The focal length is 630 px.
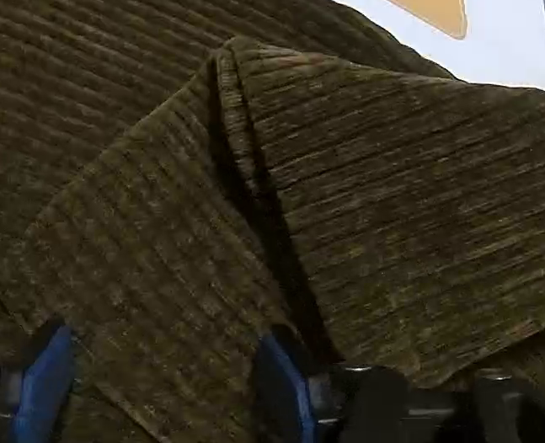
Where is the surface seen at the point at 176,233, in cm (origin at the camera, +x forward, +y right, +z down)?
(14.6, -2.2, 0.3)

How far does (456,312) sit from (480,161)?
3.6cm

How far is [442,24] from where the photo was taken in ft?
0.954

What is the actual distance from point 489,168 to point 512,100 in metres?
0.018

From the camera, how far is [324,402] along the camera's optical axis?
9.5cm

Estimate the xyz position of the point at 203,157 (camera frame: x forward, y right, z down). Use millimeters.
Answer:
(152, -17, -16)

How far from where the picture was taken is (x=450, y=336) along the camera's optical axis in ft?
0.476

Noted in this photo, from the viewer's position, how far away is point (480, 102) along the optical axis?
0.483ft

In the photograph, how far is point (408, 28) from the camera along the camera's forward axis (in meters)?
0.277

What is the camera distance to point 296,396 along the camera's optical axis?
0.326 feet

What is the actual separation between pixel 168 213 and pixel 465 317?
0.075 metres

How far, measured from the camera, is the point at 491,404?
0.086 m

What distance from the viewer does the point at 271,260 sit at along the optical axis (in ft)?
0.492

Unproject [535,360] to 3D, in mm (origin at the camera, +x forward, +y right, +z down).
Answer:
(155, 70, 37)

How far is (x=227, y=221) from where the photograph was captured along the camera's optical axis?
149mm

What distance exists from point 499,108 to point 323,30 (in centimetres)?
8.4
